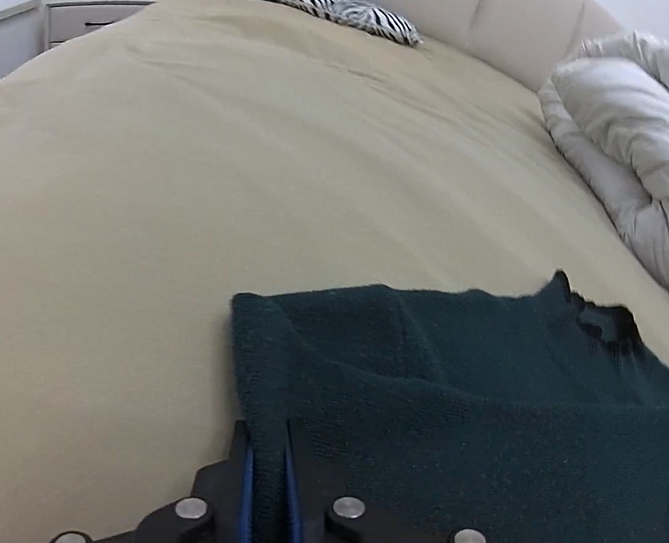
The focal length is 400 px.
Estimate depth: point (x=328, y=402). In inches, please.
I'd say 5.0 inches.
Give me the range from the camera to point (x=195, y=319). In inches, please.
Its depth is about 5.7 inches.
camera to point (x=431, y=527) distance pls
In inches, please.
About 4.3 inches from the camera.
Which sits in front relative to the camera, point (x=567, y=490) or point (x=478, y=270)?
That's point (x=567, y=490).
